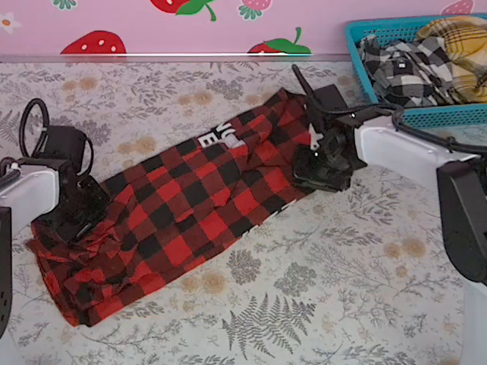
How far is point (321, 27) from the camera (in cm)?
120.9
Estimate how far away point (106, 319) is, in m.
0.861
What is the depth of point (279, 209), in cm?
97.8
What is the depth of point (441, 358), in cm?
82.8
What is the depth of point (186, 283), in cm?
91.0
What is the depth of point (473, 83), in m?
1.091
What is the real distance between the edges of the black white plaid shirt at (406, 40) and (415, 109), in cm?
18.0
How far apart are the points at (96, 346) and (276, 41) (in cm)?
75.2
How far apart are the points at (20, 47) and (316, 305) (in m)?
0.845
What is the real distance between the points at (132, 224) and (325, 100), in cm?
39.9
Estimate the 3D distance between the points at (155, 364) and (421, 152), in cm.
51.4
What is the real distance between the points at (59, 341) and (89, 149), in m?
0.307
